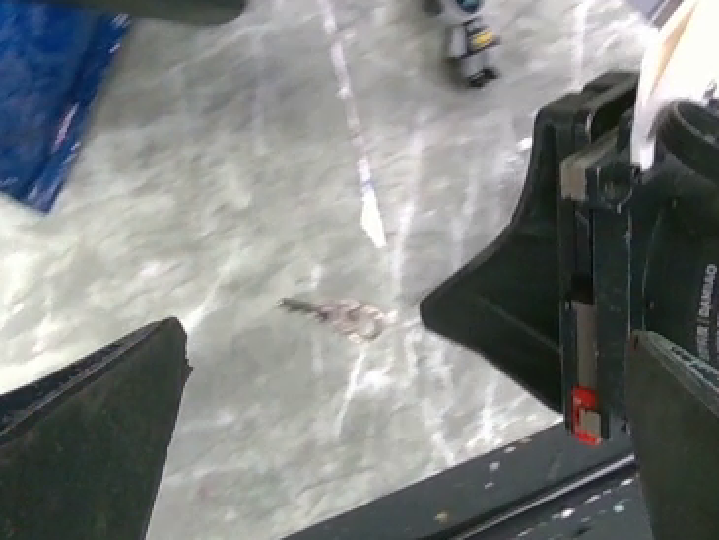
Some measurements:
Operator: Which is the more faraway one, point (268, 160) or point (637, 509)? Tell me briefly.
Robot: The more distant is point (637, 509).
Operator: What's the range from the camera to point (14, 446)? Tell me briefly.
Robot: That's 3.7 inches.
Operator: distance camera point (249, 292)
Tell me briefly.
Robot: I'd say 12.2 inches.
